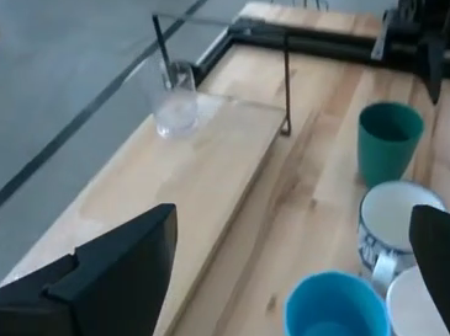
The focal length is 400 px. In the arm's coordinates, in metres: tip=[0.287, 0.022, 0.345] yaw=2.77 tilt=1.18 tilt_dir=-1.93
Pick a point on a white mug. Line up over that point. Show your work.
White mug: at (393, 197)
Going straight down, the gripper lands: below the image
Offset right in the image ~ 0.124 m
Offset up in the image ~ 0.205 m
Image right, in the arm's axes = (cos(yaw), sin(yaw)) = (cos(2.77), sin(2.77)) = (-0.932, 0.363)
Image up, in the arm's axes = (-sin(yaw), cos(yaw)) = (-0.363, -0.932)
Move = offset right * image right + offset up * image up = 0.124 * (-0.932, 0.363) + 0.205 * (-0.363, -0.932) = (-0.190, -0.146) m
Goal = tip + move = (0.287, 0.022) + (-0.190, -0.146) = (0.097, -0.124) m
Length of the move = sqrt((-0.190)**2 + (-0.146)**2) = 0.240 m
Lined up to begin with (within 0.02 m)? 0.240 >= 0.02, so no
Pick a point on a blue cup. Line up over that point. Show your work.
Blue cup: at (335, 321)
Going straight down, the gripper lands: below the image
Offset right in the image ~ 0.061 m
Offset up in the image ~ 0.116 m
Image right, in the arm's axes = (cos(yaw), sin(yaw)) = (cos(2.77), sin(2.77)) = (-0.932, 0.363)
Image up, in the arm's axes = (-sin(yaw), cos(yaw)) = (-0.363, -0.932)
Move = offset right * image right + offset up * image up = 0.061 * (-0.932, 0.363) + 0.116 * (-0.363, -0.932) = (-0.099, -0.086) m
Goal = tip + move = (0.287, 0.022) + (-0.099, -0.086) = (0.188, -0.064) m
Length of the move = sqrt((-0.099)**2 + (-0.086)**2) = 0.131 m
Lined up to begin with (within 0.02 m)? 0.131 >= 0.02, so no
